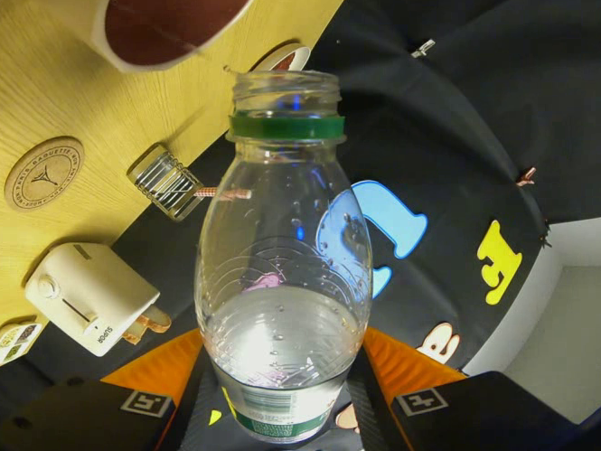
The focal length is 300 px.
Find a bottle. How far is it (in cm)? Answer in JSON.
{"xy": [283, 248], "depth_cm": 8.2}
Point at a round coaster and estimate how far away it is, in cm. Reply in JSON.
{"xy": [46, 169], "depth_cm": 20.6}
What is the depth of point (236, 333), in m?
0.09
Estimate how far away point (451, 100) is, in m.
0.90
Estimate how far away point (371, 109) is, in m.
0.86
